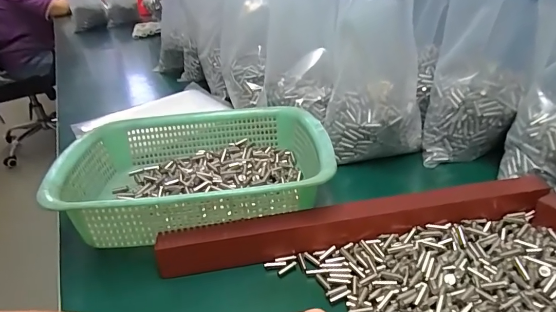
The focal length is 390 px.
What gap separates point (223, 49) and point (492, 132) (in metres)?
0.51

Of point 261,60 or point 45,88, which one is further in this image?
point 45,88

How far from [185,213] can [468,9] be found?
0.41 meters

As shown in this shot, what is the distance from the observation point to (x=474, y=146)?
0.51m

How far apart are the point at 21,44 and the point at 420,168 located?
2.15 metres

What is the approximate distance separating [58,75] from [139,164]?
184.1 centimetres

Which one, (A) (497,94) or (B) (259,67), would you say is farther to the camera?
(B) (259,67)

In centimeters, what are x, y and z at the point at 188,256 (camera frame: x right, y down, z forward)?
(-8.5, 9.6, 36.9)

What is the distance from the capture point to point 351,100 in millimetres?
525

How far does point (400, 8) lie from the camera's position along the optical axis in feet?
1.45

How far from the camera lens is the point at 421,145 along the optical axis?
0.55 m

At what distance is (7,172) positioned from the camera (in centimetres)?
219.7

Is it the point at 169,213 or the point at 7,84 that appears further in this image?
the point at 7,84

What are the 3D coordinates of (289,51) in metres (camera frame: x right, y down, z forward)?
(0.017, -0.166, 0.612)

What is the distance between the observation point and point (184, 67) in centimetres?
90.5

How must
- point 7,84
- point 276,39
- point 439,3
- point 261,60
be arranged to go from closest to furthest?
point 439,3
point 276,39
point 261,60
point 7,84

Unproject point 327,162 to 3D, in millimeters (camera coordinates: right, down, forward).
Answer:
(50, 7, 395)

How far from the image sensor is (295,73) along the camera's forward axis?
604mm

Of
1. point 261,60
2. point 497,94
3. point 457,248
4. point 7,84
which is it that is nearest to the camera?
point 457,248

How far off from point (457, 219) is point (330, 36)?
1.015 feet

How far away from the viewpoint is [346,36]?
1.768 feet

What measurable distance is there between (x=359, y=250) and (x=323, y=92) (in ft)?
0.93

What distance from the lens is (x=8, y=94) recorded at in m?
2.04
